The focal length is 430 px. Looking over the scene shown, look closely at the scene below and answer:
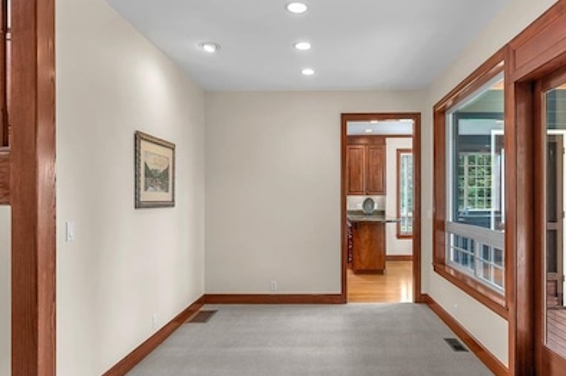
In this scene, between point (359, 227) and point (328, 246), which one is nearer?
point (328, 246)

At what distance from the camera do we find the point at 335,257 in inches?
208

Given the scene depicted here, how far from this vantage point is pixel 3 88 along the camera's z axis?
7.80 ft

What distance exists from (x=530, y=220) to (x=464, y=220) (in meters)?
1.48

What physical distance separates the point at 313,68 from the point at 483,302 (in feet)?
8.89

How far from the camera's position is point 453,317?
4.05m

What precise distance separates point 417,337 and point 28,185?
3.25 meters

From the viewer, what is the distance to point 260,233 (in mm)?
5377

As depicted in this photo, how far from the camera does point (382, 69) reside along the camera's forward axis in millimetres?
4362

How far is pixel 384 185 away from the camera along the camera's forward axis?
8.72 meters

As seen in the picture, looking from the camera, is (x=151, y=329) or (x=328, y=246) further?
(x=328, y=246)

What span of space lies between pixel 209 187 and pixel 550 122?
389cm

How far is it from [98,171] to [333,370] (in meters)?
2.16

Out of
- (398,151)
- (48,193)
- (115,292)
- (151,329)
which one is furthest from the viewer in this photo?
(398,151)

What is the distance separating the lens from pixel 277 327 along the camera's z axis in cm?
426

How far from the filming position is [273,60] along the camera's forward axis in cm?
416

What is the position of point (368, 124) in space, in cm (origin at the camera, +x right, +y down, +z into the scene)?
(163, -119, 794)

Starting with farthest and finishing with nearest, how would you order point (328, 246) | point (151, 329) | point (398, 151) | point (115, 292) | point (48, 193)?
1. point (398, 151)
2. point (328, 246)
3. point (151, 329)
4. point (115, 292)
5. point (48, 193)

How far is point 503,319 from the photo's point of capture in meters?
2.89

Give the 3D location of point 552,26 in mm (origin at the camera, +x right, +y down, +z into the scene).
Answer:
(1499, -897, 2269)

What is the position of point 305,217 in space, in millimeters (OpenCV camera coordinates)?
(297, 370, 5341)

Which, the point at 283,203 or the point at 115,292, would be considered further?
the point at 283,203

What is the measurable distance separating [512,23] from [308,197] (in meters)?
3.10
